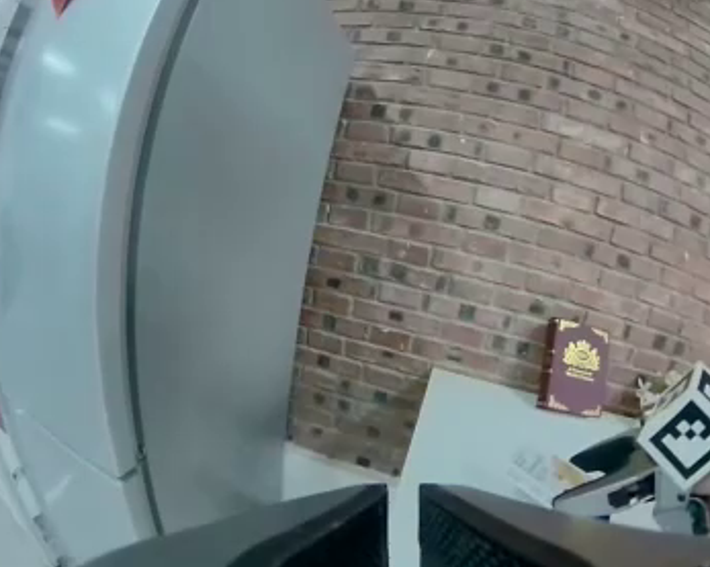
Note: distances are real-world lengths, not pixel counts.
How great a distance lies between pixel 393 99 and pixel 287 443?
1072mm

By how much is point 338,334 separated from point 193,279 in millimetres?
488

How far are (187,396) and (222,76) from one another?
1.527 feet

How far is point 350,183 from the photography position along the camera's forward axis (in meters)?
0.820

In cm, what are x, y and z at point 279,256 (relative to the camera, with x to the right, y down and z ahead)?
(-15.9, -5.7, 65.3)

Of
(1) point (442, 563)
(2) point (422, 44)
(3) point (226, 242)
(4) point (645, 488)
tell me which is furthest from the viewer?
(2) point (422, 44)

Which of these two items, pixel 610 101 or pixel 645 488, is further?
pixel 610 101

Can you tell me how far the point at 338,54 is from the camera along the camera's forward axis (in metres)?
0.648

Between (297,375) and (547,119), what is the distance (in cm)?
98.8

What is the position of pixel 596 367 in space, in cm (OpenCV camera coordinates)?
(56.9, 18.6, 57.9)

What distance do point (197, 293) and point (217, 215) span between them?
0.119 meters

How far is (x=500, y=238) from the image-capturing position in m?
0.714

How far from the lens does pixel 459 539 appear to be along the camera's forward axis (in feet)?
0.220

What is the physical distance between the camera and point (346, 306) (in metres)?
0.842

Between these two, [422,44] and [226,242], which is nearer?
[226,242]

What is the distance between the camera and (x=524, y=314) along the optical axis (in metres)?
0.702

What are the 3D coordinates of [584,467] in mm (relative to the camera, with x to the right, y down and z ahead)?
(276, 219, 270)

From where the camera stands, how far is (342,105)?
2.677ft

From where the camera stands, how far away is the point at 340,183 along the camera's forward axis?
0.828 meters

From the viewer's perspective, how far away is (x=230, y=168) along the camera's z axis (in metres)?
0.454

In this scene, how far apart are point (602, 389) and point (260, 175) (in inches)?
33.87

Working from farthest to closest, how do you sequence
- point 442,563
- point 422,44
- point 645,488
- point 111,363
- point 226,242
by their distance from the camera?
point 422,44 → point 226,242 → point 111,363 → point 645,488 → point 442,563

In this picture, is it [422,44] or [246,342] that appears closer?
[246,342]
